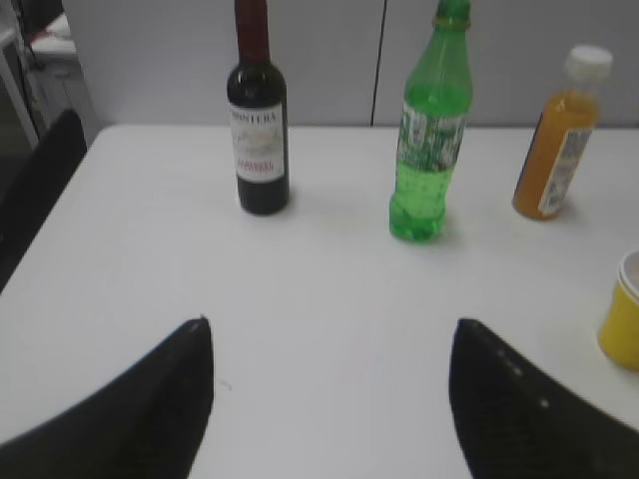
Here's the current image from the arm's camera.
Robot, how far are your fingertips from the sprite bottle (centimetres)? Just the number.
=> 36.0
